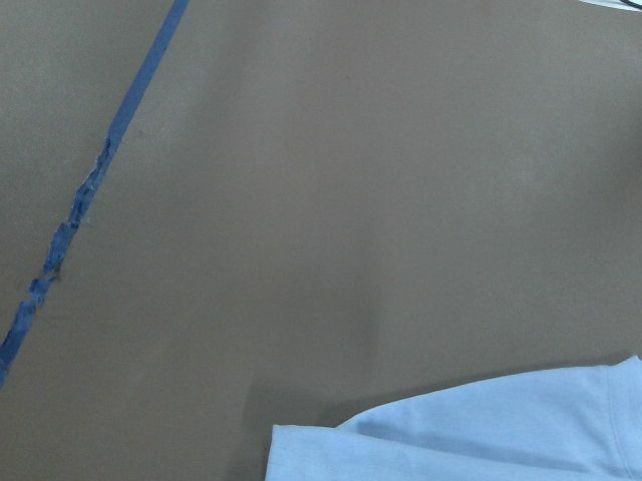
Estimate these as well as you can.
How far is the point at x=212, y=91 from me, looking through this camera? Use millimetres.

around 287 mm

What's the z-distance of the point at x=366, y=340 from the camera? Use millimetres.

around 240 mm

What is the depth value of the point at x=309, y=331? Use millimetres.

around 240 mm

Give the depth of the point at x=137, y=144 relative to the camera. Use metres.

around 0.272 m

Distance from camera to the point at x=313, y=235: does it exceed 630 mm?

no

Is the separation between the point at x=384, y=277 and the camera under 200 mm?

no

